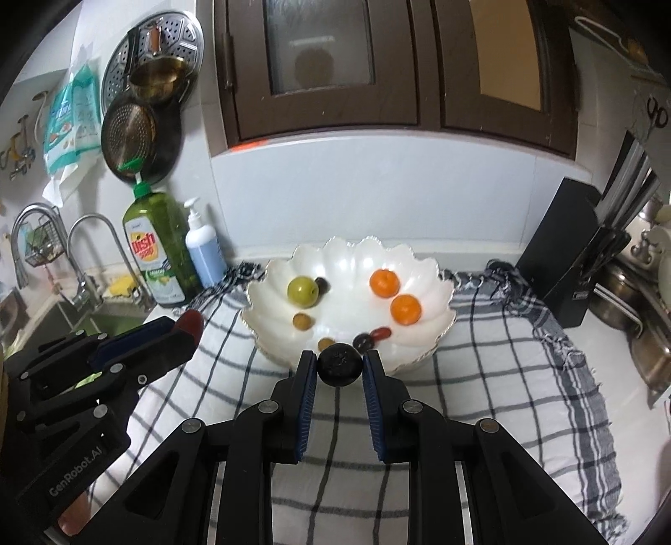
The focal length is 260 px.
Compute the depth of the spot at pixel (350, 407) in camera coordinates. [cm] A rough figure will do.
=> about 27 cm
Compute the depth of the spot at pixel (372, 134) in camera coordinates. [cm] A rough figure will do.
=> about 37 cm
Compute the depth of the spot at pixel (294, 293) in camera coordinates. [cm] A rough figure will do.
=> about 39 cm
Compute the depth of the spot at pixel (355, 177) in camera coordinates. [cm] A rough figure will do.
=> about 40 cm
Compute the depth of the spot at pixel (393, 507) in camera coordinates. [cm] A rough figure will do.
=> about 17 cm
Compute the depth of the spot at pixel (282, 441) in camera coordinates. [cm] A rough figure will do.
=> about 7 cm
